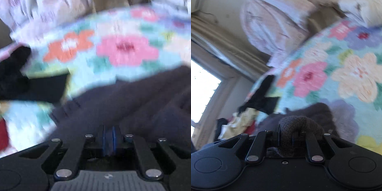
Can you tell how far the dark brown fleece garment located at (146,99) is from the camera? Answer: 8.0 inches.
What's the depth to the spot at pixel (185,28)? Answer: 16.5 inches.
What's the depth to the spot at pixel (39,100)? Answer: 12.7 inches.
How far does the black garment located at (10,77) lie from the point of view of this shot? Answer: 14.0 inches.
farther from camera: the floral bedspread located at (126,48) or the spot at pixel (47,98)? Answer: The floral bedspread located at (126,48).
Which object lies further away from the lens, the spot at pixel (8,104) or the spot at pixel (98,104)? Answer: The spot at pixel (8,104).
If I'm looking through this camera, how far away is the spot at pixel (163,81)? Answer: 8.8 inches.
Estimate the distance between the camera and the spot at pixel (172,77). Answer: 9.0 inches.
